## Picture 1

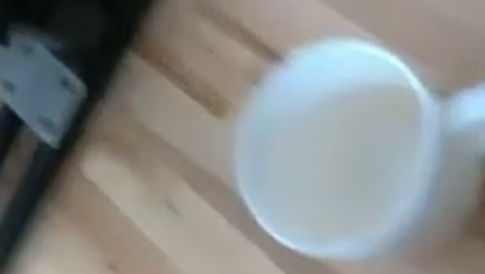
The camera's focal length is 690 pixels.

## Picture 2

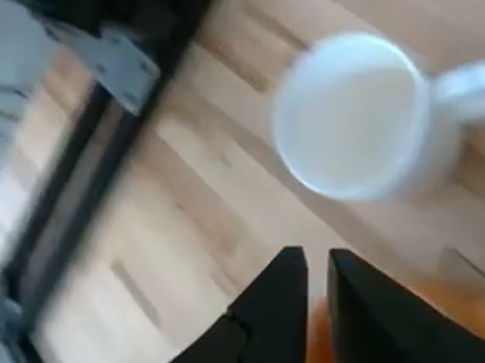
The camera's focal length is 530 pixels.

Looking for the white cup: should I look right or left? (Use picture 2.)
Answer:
right
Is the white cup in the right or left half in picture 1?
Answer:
right
